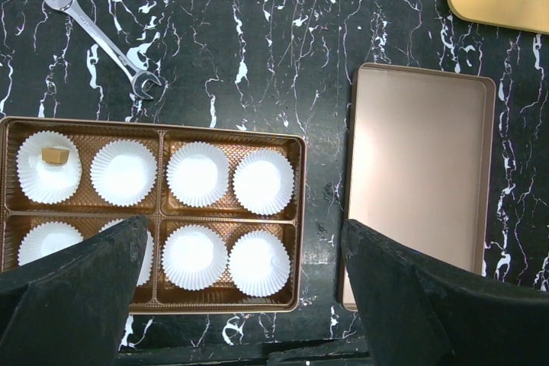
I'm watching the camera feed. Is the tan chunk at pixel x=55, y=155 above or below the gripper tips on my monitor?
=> The tan chunk at pixel x=55, y=155 appears above the gripper tips in the picture.
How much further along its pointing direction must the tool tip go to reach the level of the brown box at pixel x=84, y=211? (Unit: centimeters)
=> The brown box at pixel x=84, y=211: 13.0 cm.
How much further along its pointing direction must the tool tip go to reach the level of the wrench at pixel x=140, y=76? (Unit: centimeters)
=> The wrench at pixel x=140, y=76: 27.1 cm.
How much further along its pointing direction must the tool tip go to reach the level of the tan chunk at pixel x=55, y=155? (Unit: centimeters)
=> The tan chunk at pixel x=55, y=155: 17.4 cm.
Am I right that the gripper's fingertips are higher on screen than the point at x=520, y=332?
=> Yes.
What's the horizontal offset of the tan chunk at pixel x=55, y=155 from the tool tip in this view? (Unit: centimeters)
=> 21.0 cm to the left.
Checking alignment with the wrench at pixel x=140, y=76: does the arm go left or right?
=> Left!
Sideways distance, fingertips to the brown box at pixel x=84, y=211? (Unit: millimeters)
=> 180 mm to the left, more or less.
